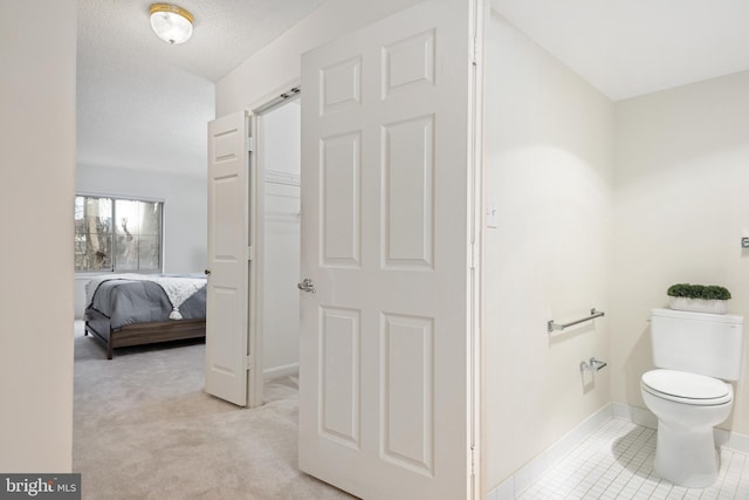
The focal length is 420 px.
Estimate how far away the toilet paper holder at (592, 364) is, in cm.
250.2
